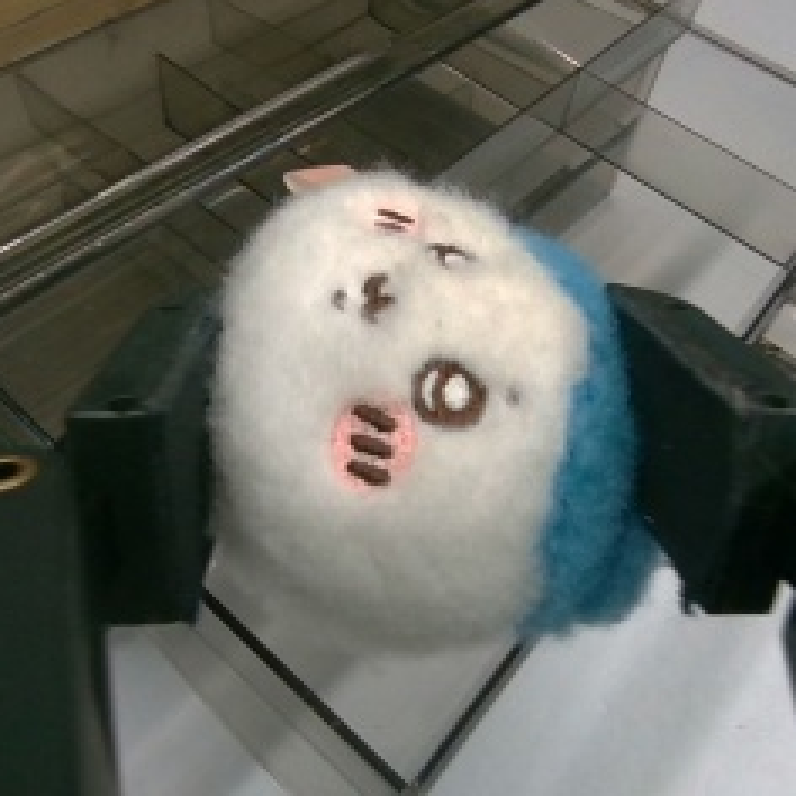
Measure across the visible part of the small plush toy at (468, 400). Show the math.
Physical size ~ 5.2 cm
Opposite edges: (215, 418), (626, 389)
Apparent size = sqrt((626 - 215)**2 + (418 - 389)**2) = 412 px
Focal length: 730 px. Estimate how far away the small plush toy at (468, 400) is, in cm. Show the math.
Distance from the camera = focal length * physical size / apparent size = 730 * 5.2 / 412 = 9.2 cm
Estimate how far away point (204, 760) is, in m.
0.16
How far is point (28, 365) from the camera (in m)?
0.21
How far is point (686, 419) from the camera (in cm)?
8.3
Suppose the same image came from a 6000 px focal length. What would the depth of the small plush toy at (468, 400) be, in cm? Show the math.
Distance from the camera = focal length * physical size / apparent size = 6000 * 5.2 / 412 = 75.7 cm
